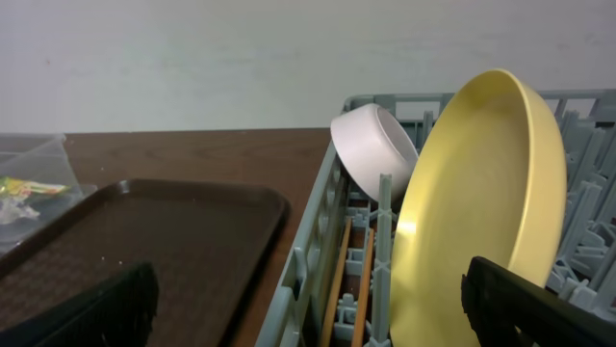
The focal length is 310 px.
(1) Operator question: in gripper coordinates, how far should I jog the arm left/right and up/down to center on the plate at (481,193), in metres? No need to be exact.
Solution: You'd move 0.12 metres right and 0.03 metres down.
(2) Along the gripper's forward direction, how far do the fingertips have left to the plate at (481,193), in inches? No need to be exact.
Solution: Something like 4 inches.
